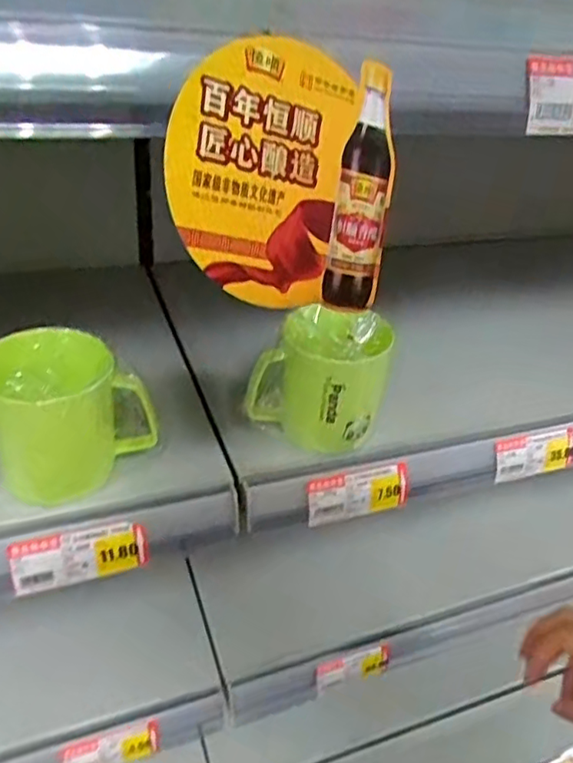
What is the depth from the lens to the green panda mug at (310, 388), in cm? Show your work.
Opposite edges: (367, 309), (318, 454)
Actual span across the line of sight ≈ 12.3 cm
Span in pixels = √((367 − 318)² + (454 − 309)²) = 153 px
Focal length ≈ 610 px
Distance = focal length × actual span ÷ span in pixels = 610 × 12.3 ÷ 153 = 49.0 cm
